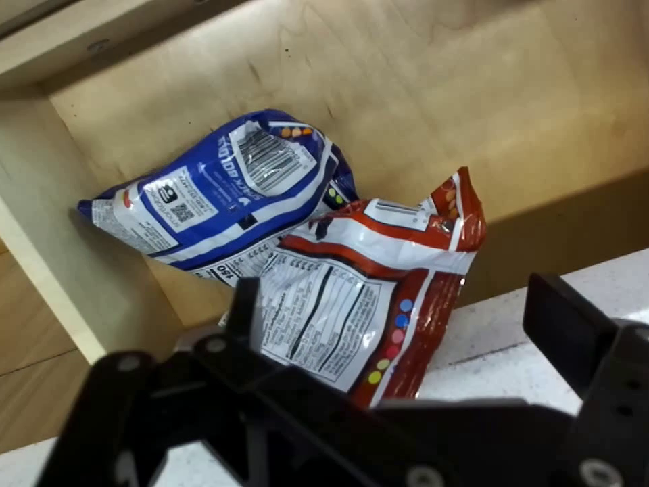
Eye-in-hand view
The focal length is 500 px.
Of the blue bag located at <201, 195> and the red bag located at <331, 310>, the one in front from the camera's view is the red bag.
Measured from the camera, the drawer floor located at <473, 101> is 11.9 inches away.
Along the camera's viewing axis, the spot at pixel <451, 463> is 3.3 inches out.
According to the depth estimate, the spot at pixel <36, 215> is 10.0 inches from the camera.
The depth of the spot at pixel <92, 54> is 10.9 inches.
